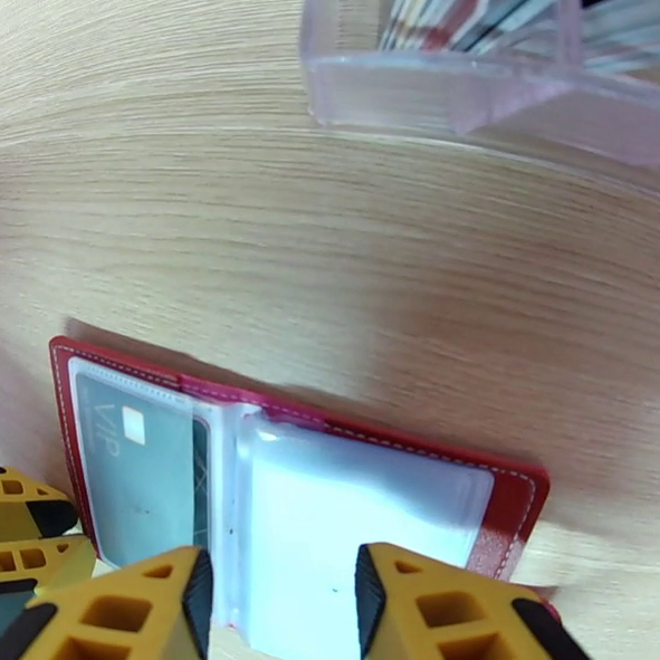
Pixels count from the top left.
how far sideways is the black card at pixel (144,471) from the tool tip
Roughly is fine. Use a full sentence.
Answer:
Laterally, the black card at pixel (144,471) lies away from the gripper tips by 4 cm left.
